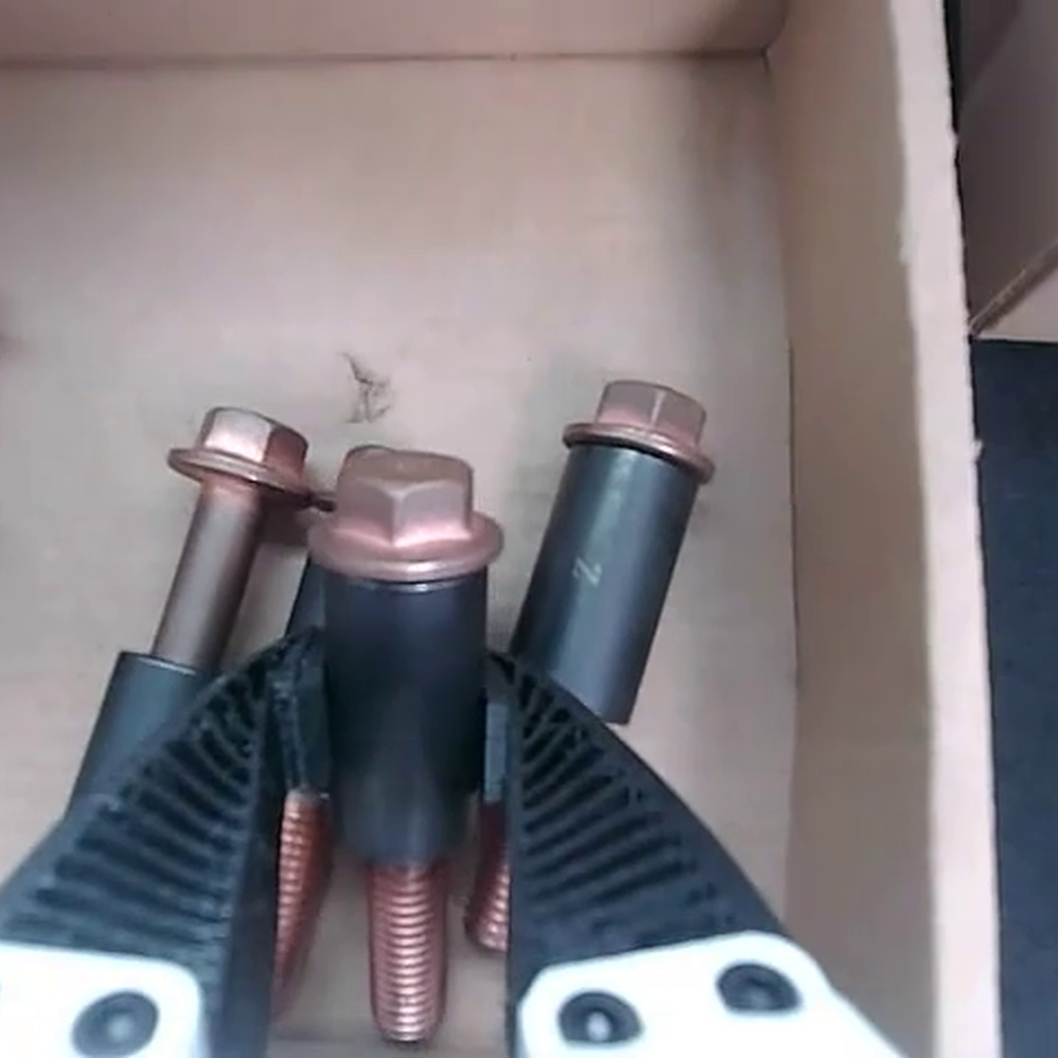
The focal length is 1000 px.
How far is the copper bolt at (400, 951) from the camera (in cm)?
13.3
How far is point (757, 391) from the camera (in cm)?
16.2
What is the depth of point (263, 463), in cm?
14.7
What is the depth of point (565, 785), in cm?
10.5
